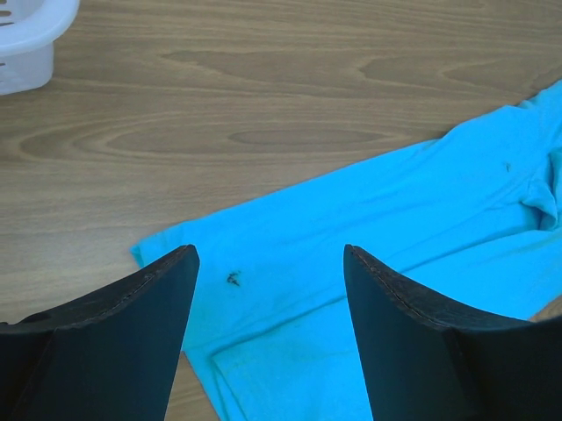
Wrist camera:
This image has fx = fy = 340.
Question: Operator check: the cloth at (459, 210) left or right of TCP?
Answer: right

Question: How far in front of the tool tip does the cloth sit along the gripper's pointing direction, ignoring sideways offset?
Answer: about 14.0 cm

